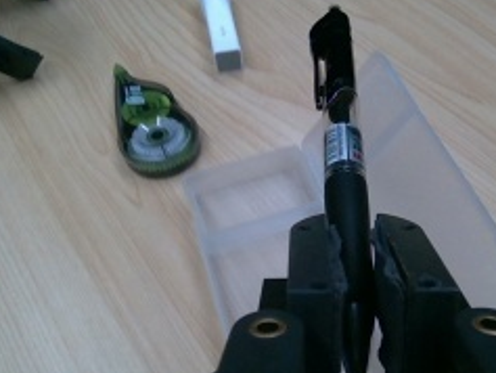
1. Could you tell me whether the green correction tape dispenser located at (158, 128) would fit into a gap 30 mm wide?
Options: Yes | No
No
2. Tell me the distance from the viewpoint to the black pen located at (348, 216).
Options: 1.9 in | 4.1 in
4.1 in
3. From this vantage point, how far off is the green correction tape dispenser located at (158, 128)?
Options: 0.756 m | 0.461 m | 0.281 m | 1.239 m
0.281 m
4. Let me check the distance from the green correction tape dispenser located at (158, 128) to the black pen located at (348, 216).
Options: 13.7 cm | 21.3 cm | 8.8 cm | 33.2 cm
21.3 cm
